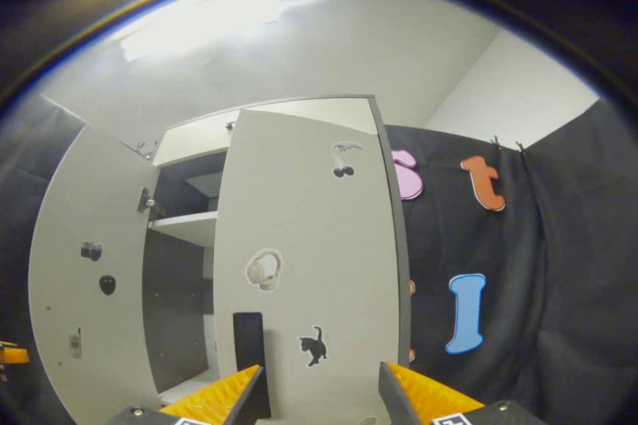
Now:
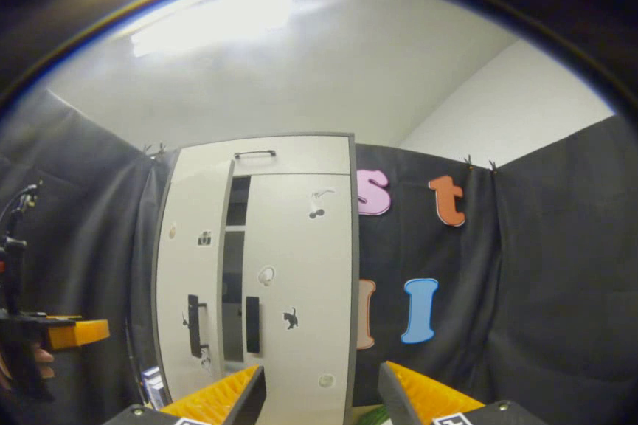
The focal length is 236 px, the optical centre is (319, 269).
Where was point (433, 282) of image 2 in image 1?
[480, 277]
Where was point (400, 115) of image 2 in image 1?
[413, 106]
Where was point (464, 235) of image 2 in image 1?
[506, 223]
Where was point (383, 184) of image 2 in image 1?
[411, 165]
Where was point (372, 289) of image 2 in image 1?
[412, 291]
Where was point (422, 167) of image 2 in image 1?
[451, 146]
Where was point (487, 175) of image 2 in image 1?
[517, 156]
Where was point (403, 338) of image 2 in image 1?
[449, 347]
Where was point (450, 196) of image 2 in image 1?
[485, 178]
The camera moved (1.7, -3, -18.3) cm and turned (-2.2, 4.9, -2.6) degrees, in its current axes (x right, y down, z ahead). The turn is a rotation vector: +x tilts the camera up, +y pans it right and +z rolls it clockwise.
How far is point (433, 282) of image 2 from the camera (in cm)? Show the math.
In image 1: (480, 277)
Lens distortion: too large to triangulate
Depth by eye ~ 92.0 cm
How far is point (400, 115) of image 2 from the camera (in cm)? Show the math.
In image 1: (413, 106)
Lens distortion: too large to triangulate
Depth by eye ~ 175.3 cm
